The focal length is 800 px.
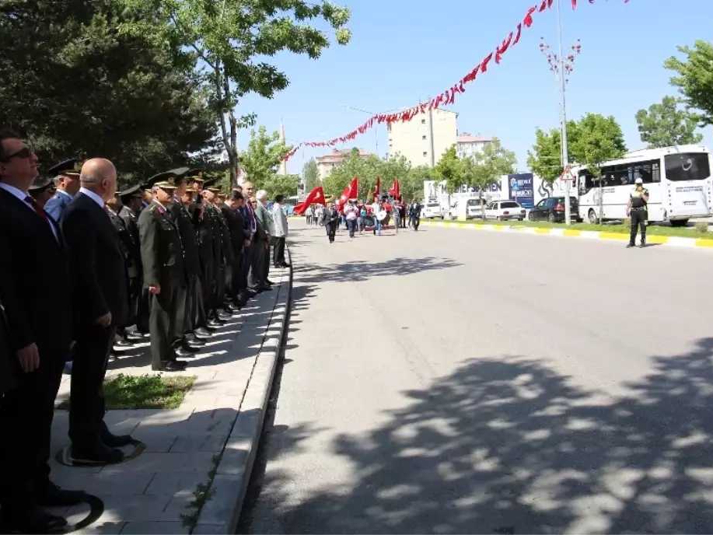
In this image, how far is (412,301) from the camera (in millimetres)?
12295

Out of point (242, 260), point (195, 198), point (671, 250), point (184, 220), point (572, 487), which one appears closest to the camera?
point (572, 487)

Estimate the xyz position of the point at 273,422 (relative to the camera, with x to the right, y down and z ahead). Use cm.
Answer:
(-63, 117, 597)

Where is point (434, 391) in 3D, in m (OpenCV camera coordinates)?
(0.64, 1.02, 6.56)

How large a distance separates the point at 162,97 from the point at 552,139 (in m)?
33.7

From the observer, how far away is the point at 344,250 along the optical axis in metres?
26.9

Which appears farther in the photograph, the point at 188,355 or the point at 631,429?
the point at 188,355

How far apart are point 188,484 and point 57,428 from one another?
162cm

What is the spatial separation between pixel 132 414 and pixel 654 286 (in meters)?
9.16

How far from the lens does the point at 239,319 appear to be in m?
10.5

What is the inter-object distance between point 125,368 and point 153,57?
1493 cm

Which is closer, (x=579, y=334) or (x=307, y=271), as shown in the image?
(x=579, y=334)

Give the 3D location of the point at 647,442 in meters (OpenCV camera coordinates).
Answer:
(1.80, 1.09, 4.99)

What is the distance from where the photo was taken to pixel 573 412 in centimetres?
572

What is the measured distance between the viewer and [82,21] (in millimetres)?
19416

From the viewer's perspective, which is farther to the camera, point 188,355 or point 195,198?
point 195,198

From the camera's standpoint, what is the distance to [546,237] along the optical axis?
91.8 ft

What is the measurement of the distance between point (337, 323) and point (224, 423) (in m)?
5.13

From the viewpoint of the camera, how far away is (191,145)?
3129 cm

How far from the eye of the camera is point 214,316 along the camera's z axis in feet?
34.0

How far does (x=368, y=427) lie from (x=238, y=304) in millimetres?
6391

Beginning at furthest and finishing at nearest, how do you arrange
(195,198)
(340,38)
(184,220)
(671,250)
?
1. (671,250)
2. (340,38)
3. (195,198)
4. (184,220)

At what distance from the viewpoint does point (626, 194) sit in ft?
124
